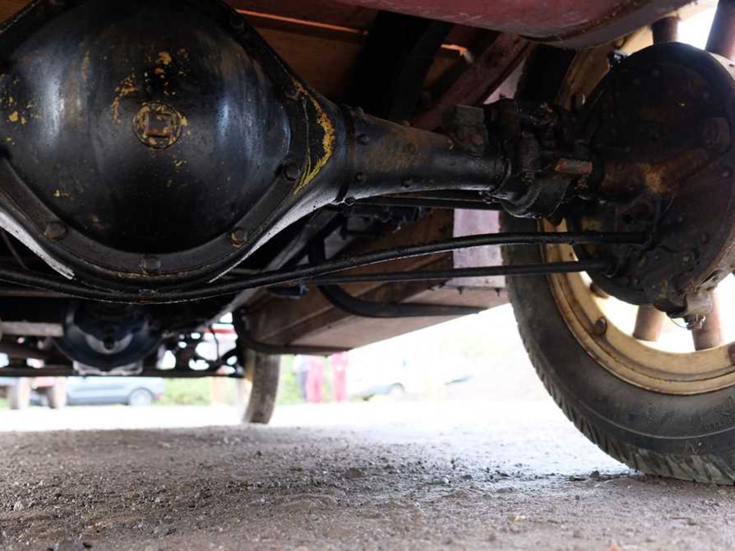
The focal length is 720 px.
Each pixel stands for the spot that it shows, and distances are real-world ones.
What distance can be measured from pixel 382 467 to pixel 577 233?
888mm

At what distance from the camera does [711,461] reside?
1.37 meters

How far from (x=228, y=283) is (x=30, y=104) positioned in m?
0.43

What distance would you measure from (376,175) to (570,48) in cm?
42

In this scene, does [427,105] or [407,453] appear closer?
[427,105]

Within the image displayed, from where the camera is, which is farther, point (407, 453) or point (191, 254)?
point (407, 453)

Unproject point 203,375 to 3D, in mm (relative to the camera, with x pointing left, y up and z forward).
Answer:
(835, -511, 3646)

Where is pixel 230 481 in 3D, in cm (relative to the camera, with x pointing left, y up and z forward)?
(33, -49, 171)

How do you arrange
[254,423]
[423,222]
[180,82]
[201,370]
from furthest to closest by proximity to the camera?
1. [254,423]
2. [201,370]
3. [423,222]
4. [180,82]

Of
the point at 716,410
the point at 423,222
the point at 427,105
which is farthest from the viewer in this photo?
the point at 423,222

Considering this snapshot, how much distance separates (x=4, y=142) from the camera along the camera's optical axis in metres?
1.06

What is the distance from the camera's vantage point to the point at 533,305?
1.83 m

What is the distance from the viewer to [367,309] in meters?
2.34

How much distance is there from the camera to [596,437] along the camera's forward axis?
1642 mm

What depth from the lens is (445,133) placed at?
4.51 ft

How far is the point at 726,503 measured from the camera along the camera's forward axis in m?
1.24

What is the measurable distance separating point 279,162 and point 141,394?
12638 millimetres

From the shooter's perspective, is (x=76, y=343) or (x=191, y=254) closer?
(x=191, y=254)

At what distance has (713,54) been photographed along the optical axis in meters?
1.30

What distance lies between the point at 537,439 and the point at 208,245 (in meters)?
1.97

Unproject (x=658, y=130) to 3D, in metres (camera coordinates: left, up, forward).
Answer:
(-0.56, 0.28, 1.40)

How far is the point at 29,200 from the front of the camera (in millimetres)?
1072

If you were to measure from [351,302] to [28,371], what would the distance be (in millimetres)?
1580
